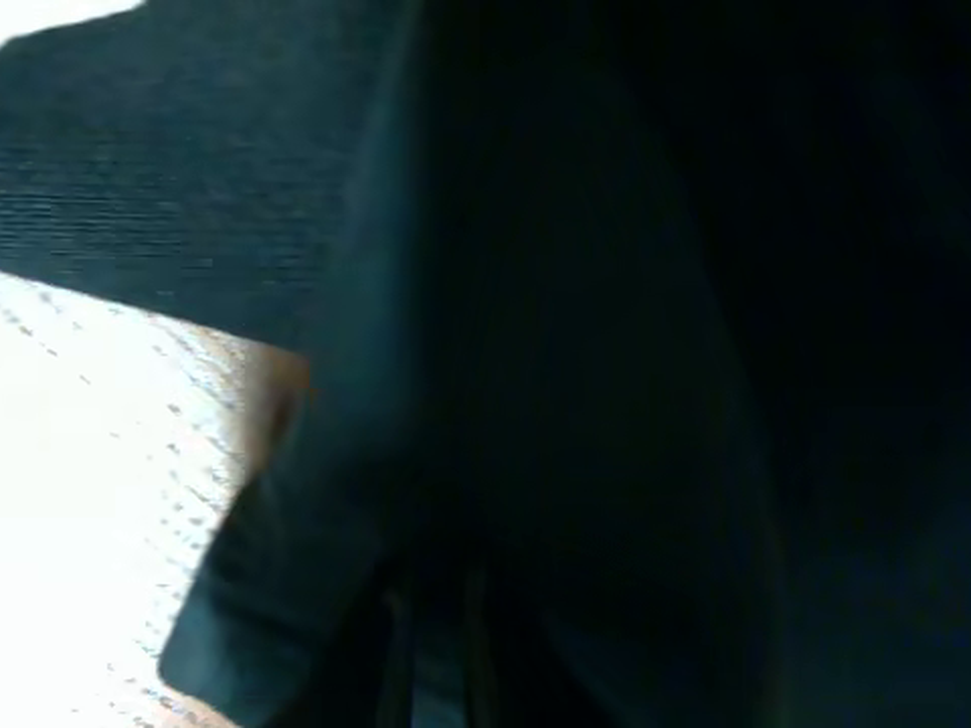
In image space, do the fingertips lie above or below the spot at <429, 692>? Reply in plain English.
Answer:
The fingertips appear above the spot at <429, 692> in the camera image.
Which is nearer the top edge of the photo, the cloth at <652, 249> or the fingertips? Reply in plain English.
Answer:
The cloth at <652, 249> is nearer the top of the photo than the fingertips.
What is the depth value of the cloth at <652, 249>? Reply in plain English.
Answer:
Around 101mm.
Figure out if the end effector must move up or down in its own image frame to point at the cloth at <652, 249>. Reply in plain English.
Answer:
I'd say up.
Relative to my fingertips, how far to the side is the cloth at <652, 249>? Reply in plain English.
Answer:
That's 34mm right.
